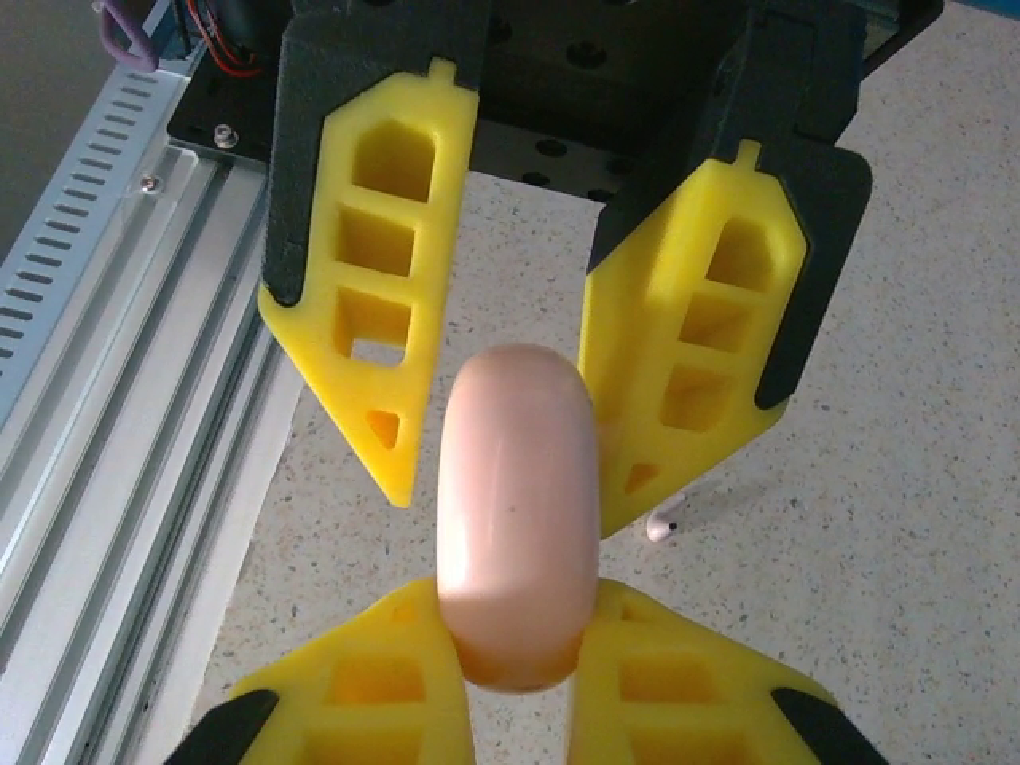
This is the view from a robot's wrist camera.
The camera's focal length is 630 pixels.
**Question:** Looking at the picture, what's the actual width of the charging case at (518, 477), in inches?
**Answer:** 0.8 in

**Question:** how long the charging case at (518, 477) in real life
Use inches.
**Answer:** 1.7 in

